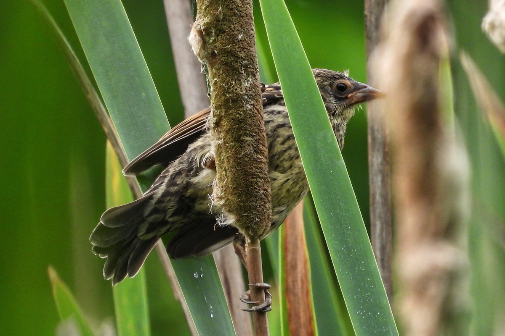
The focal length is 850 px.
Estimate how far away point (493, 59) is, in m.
0.376
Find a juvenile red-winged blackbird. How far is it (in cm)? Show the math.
Position in the image: (199, 177)
Edge pixels: (96, 252), (366, 85)
Apparent size = √((366 - 96)² + (252 - 85)²) = 317 px
Real size ≈ 17.3 cm
Depth = focal length × real size / apparent size = 850 × 17.3 / 317 = 46.4 cm
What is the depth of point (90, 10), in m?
0.368
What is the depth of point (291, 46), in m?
0.330
